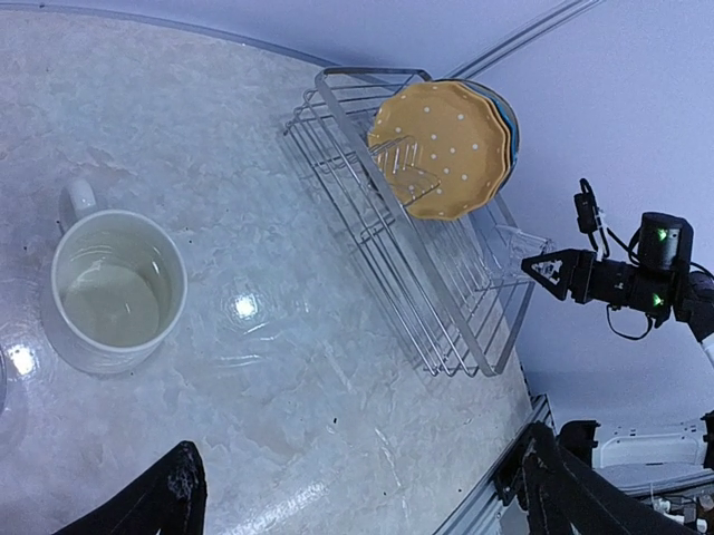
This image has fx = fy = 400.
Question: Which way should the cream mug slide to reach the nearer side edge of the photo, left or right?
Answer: left

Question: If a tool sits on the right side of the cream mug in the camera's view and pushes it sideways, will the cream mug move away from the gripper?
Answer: yes

